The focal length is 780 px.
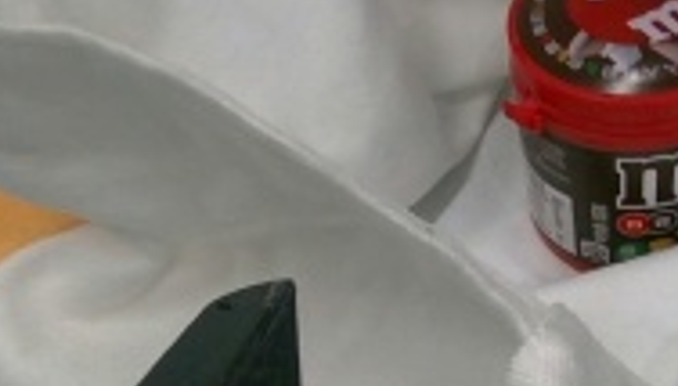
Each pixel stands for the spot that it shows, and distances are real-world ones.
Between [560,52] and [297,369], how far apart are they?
0.117 meters

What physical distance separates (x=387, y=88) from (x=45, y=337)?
0.122 m

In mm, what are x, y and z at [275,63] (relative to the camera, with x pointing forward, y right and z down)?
(231, -17, -36)

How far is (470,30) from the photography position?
0.260 metres

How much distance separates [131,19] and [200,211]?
9.1 cm

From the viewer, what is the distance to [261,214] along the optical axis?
150mm

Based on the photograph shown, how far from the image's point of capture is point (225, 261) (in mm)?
159

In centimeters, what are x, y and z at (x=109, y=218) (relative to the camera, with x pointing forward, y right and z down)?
(15.6, -4.3, 0.5)

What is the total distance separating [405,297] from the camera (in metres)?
0.147

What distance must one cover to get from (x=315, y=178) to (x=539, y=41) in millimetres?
96

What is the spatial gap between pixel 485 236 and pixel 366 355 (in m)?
0.101

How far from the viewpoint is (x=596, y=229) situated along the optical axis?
0.676 ft

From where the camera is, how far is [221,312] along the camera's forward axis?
0.305ft

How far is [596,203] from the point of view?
198 mm

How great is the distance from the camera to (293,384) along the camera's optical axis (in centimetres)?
9.7

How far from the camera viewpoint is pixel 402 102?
0.240m

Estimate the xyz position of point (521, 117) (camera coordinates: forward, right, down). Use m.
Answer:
(0.189, 0.044, -0.018)

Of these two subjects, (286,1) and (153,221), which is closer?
(153,221)

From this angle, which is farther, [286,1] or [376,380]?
[286,1]
